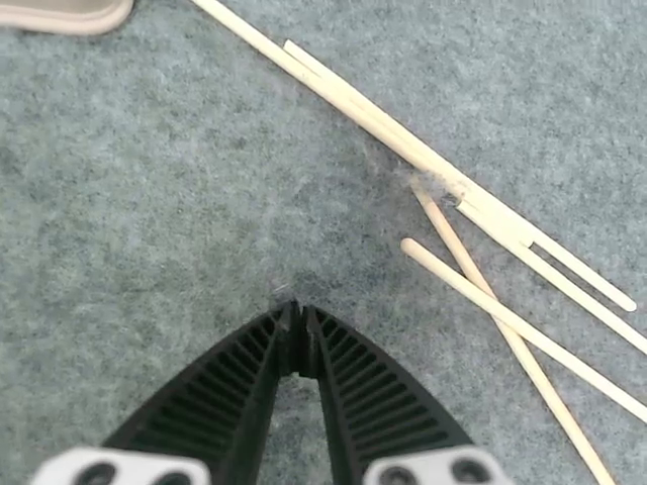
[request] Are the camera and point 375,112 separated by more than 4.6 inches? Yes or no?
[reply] yes
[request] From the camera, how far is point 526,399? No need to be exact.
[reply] 7 inches
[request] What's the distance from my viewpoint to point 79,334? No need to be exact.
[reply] 5 inches
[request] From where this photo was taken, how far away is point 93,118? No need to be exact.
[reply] 6 inches
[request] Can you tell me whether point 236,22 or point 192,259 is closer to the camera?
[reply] point 192,259
